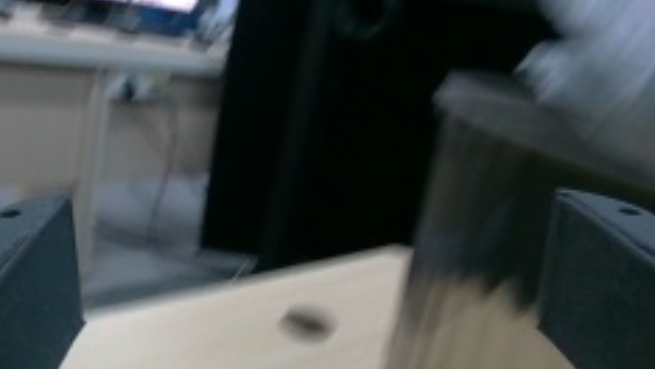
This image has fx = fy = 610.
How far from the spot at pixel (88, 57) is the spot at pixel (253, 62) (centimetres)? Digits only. 44.4
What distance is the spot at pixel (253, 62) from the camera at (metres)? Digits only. 1.669
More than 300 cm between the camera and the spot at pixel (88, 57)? no
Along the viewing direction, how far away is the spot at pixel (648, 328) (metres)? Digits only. 0.081
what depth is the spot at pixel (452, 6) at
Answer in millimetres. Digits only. 1506
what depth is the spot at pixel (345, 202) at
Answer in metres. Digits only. 1.722
